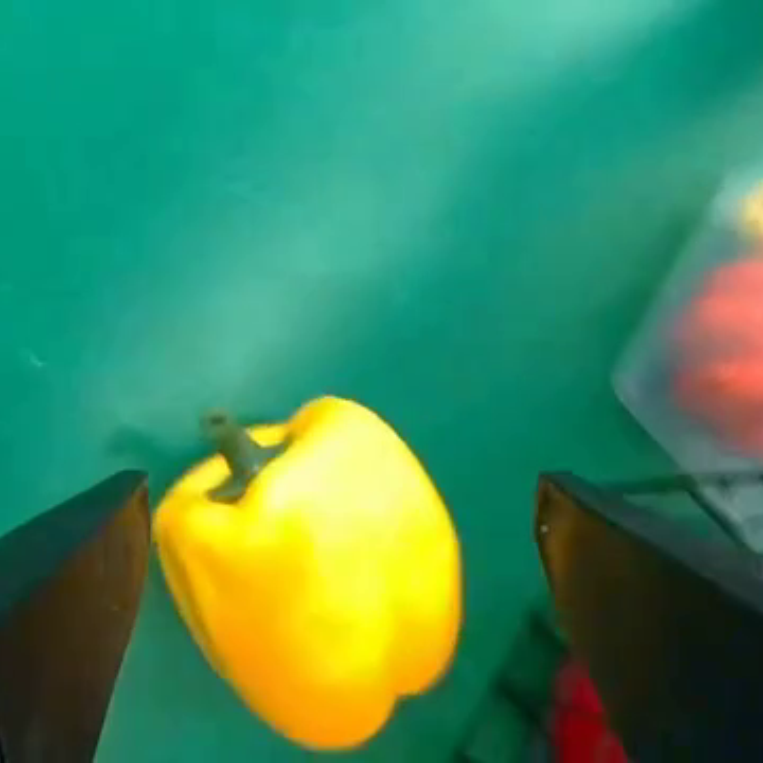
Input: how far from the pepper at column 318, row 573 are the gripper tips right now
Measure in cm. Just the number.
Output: 4.7
